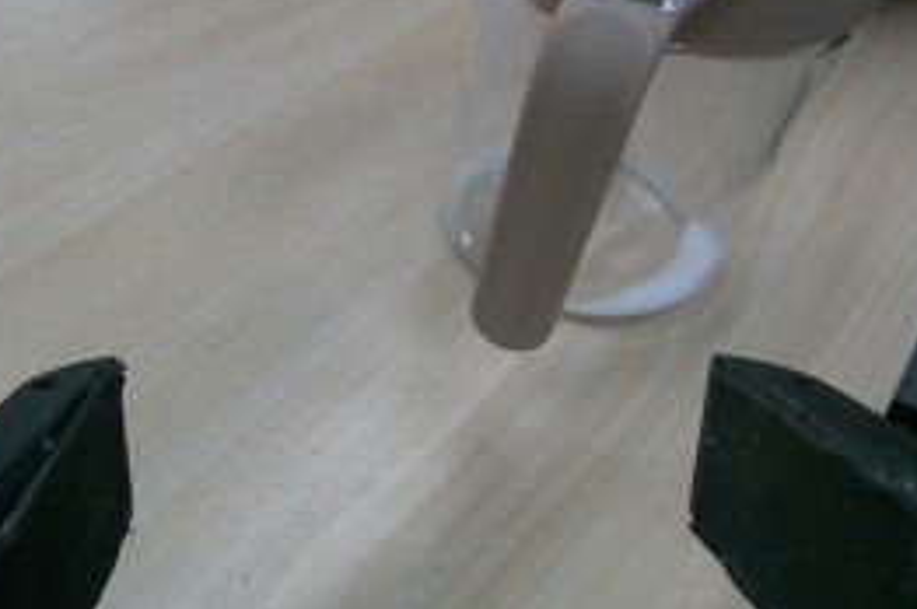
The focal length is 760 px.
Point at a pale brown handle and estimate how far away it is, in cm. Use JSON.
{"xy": [607, 36], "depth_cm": 11.6}
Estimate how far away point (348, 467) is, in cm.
16.7
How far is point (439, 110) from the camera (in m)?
0.253
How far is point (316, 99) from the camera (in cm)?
25.3
